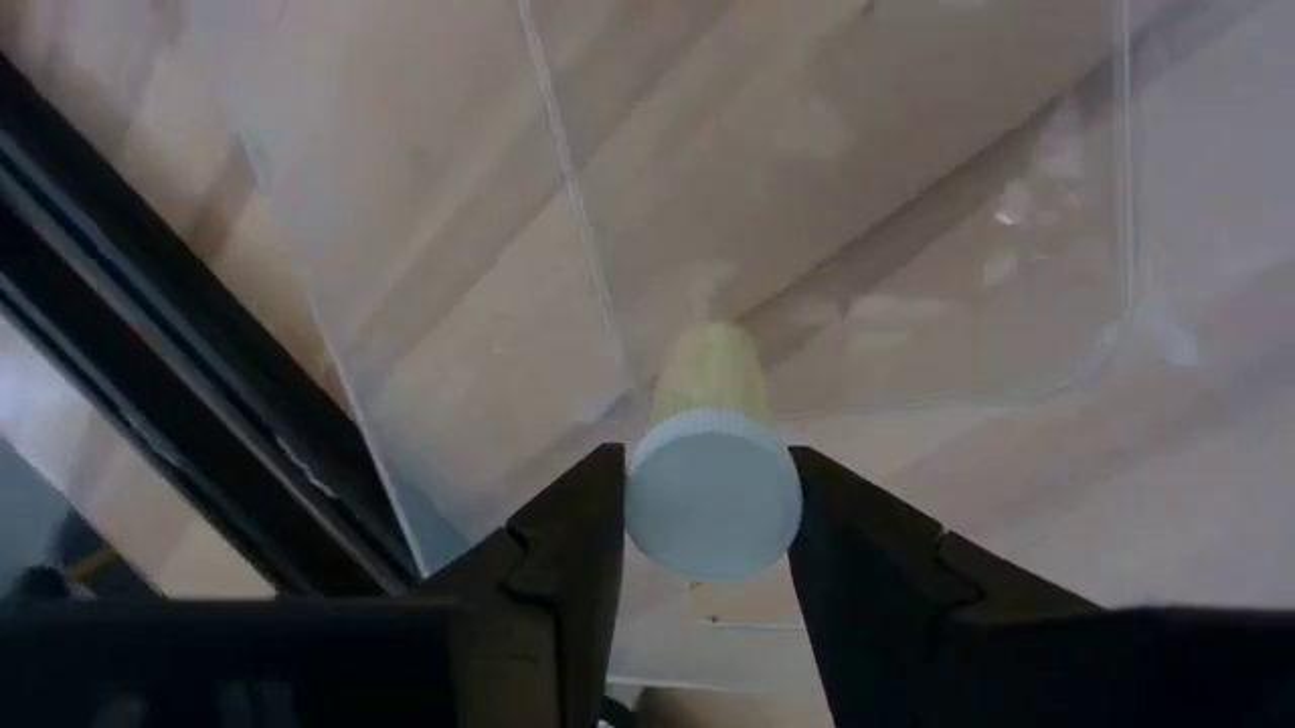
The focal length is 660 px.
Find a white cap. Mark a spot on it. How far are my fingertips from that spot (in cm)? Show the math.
Where the fingertips would meet: at (713, 485), depth: about 11.0 cm
White cap: at (713, 492), depth: about 9.4 cm
Ahead = object depth - fingertip depth = 9.4 - 11.0 = -1.6 cm
Right of the fingertips: about -0.1 cm
Down from the fingertips: about -0.2 cm
Straight-line distance = sqrt(ahead^2 + right^2 + down^2) = sqrt((-1.6)^2 + (-0.1)^2 + (-0.2)^2) = 1.6 cm
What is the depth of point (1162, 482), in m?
0.151
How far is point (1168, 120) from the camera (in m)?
0.125
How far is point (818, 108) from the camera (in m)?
0.144
